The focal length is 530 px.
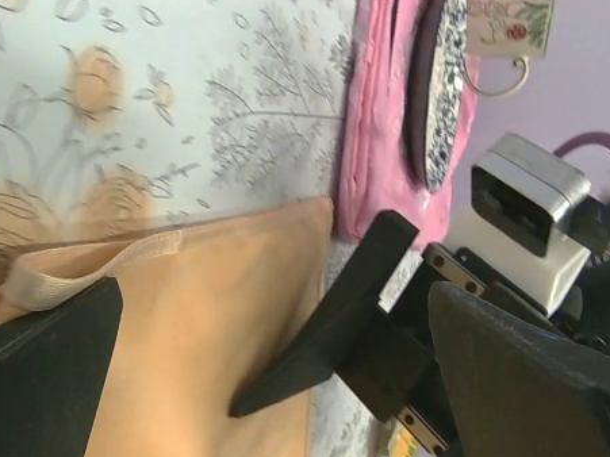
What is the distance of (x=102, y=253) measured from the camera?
0.148m

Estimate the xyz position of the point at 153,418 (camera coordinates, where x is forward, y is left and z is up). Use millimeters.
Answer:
(181, 53, -66)

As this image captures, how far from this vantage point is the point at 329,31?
29.0 centimetres

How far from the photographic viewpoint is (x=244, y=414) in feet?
0.804

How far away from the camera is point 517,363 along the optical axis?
9.8cm

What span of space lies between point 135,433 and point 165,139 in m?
0.098

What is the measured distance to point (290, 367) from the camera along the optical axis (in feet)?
0.818

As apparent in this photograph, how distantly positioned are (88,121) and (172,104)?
0.038 m

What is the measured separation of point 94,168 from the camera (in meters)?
0.143

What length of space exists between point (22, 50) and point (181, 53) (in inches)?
2.47

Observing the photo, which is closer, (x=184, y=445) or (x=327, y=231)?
(x=184, y=445)

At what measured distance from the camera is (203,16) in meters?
0.180

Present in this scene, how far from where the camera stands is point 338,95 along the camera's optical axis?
32.0cm

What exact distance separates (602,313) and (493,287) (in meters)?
0.078

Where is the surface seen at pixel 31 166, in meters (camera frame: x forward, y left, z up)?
(0.124, 0.066, 0.015)

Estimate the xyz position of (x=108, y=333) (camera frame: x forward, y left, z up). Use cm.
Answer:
(14.0, 5.3, -2.8)

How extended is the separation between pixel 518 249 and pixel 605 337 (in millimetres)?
84

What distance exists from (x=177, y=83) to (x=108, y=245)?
59 mm

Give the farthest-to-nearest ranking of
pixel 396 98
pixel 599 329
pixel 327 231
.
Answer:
pixel 396 98
pixel 327 231
pixel 599 329

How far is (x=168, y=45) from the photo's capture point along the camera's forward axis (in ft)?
0.541

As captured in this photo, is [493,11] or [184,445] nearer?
[184,445]

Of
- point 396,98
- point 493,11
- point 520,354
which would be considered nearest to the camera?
point 520,354
